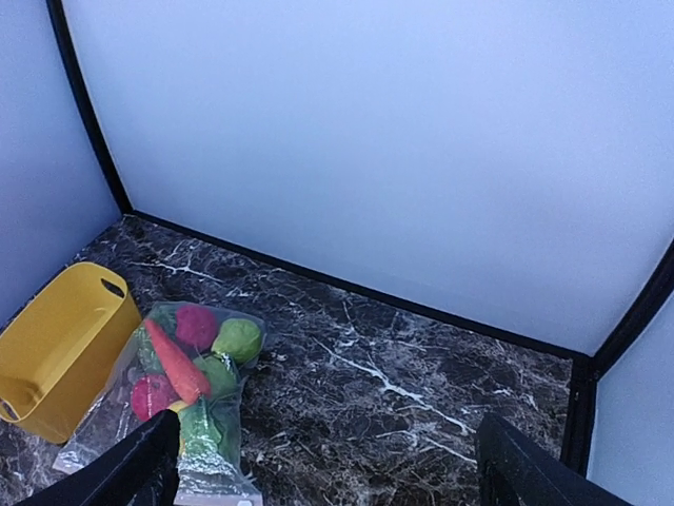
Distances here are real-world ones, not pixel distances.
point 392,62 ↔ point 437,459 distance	0.503 meters
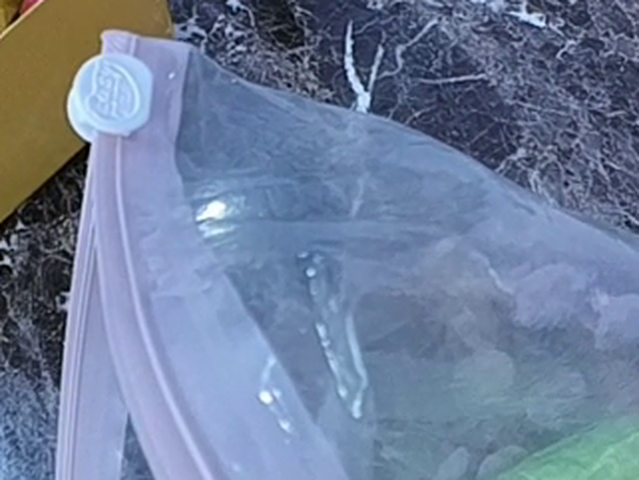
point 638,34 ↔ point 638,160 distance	0.078 meters
